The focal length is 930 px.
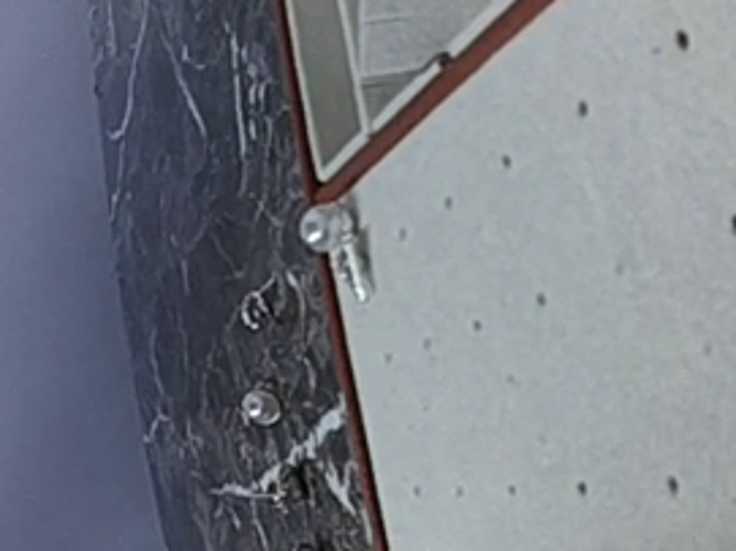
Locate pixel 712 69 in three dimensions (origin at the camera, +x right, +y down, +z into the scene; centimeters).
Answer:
(2.5, -1.5, 6.3)

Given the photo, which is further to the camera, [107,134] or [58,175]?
[58,175]

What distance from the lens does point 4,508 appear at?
2.180 ft

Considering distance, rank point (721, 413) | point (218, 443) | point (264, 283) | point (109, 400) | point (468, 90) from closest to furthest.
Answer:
point (721, 413), point (468, 90), point (264, 283), point (218, 443), point (109, 400)

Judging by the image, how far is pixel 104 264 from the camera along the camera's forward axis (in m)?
0.715

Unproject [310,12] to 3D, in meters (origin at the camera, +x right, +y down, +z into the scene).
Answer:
(-0.009, -0.040, 0.139)

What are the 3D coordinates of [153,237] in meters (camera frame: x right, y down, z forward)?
(-0.111, -0.020, 0.474)

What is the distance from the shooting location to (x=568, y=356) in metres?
0.087

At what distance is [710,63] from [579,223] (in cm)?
2.3

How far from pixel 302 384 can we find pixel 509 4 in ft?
0.576

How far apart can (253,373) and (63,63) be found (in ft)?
1.688

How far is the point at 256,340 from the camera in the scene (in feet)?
0.963

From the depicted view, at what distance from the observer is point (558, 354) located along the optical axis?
88mm

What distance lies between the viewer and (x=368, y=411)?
0.141 meters

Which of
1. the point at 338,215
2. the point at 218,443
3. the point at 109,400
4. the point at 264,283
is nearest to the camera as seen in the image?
the point at 338,215

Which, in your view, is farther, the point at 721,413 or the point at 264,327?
the point at 264,327

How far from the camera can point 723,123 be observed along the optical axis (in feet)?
0.208

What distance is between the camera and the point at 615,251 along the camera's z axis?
0.078 m

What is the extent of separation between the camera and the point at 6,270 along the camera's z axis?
2.261 feet

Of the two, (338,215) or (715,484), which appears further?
(338,215)

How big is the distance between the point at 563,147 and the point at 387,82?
3.9 centimetres

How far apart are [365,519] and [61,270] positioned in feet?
1.780

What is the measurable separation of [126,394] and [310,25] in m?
0.609
